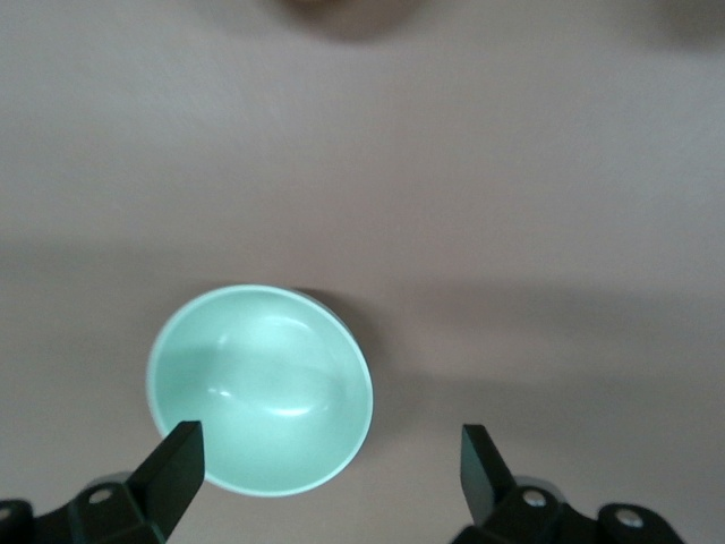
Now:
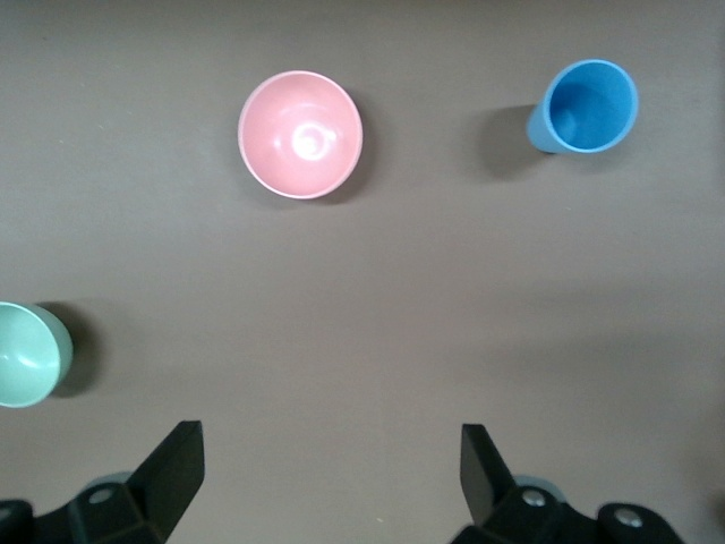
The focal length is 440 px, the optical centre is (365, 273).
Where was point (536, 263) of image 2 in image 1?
[710, 229]
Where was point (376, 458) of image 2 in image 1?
[342, 520]
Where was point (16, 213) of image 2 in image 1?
out of view
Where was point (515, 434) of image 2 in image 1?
hidden
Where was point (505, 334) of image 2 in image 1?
[617, 351]
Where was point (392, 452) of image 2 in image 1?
[371, 516]
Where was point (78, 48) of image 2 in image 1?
out of view
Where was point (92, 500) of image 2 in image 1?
on the gripper
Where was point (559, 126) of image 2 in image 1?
out of view
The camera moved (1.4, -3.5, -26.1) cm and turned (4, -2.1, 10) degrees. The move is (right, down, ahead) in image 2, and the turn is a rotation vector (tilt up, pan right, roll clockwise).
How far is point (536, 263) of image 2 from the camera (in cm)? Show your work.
Match in image 1: (710, 229)
Lens distortion: small
Without the rotation = (710, 229) rotated by (-4, 2.1, -10) degrees = (723, 197)
Shift in x = 723 - 536 = 187 px
Pixels from centre = 723 - 365 = 358 px
Depth = (focal length * move right - pixels from centre * move ahead) / shift = (440 * 1.4 - 358 * (-26.1)) / 187 = (616 - (-9343.8)) / 187 = 9959.8 / 187 = 53.3 cm
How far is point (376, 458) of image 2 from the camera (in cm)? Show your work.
Match in image 1: (342, 520)
Lens distortion: small
Without the rotation = (342, 520) rotated by (-4, 2.1, -10) degrees = (405, 561)
Shift in y = 561 - 458 = 103 px
Pixels from centre = 561 - 273 = 288 px
Depth = (focal length * move down - pixels from centre * move ahead) / shift = (440 * (-3.5) - 288 * (-26.1)) / 103 = (-1540 - (-7516.8)) / 103 = 5976.8 / 103 = 58.0 cm
